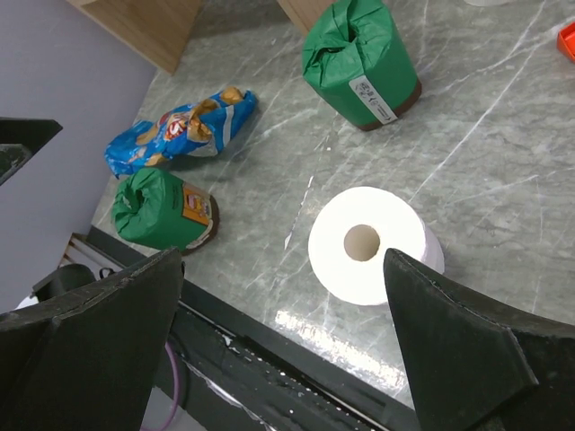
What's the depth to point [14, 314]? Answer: 7.9 centimeters
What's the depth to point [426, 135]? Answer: 42.5 centimeters
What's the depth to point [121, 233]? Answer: 49.9 centimeters
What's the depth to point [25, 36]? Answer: 62.8 centimeters
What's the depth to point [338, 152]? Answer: 48.3 centimeters
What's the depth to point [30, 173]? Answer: 68.3 centimeters
